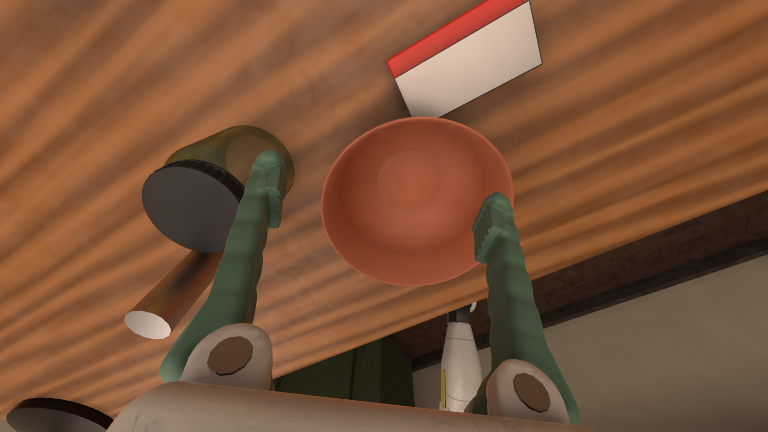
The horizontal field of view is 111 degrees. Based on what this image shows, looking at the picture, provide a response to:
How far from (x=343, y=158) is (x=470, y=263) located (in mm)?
171

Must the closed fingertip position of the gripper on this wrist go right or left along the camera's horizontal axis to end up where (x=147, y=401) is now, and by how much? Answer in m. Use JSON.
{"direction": "left", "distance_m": 0.041}

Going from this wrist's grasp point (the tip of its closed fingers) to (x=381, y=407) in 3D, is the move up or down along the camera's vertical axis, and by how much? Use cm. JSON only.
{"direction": "down", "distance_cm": 5.3}

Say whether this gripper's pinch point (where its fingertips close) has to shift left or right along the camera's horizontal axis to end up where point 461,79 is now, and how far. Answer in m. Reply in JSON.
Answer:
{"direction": "right", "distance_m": 0.074}

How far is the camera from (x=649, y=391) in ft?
4.111

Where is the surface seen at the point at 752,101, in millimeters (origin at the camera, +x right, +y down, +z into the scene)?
(391, -122, 286)

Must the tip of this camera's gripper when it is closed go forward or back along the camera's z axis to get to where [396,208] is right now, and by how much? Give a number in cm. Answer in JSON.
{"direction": "forward", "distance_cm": 17.0}

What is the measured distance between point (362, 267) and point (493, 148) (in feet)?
0.572

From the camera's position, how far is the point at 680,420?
114.1 centimetres

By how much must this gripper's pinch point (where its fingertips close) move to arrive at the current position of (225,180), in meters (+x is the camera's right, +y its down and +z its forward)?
(-0.126, -0.013, 0.037)

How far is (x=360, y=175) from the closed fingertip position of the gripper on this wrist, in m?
0.139

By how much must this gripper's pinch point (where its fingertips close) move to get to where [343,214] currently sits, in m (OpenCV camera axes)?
(-0.046, 0.013, 0.123)

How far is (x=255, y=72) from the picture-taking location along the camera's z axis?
0.276 meters

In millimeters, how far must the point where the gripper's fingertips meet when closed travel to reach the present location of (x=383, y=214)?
165

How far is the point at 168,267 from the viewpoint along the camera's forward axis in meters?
0.407

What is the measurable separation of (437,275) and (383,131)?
6.52 inches

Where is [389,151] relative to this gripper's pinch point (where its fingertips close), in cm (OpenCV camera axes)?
(0.5, -5.8, 12.8)

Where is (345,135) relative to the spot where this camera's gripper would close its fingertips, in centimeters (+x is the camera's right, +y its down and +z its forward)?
(-4.5, -7.7, 13.1)

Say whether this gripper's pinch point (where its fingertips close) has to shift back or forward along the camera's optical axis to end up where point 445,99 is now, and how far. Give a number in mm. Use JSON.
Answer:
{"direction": "forward", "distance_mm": 92}

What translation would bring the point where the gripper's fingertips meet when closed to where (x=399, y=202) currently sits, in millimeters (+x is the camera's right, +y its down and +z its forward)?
(19, -2, 165)
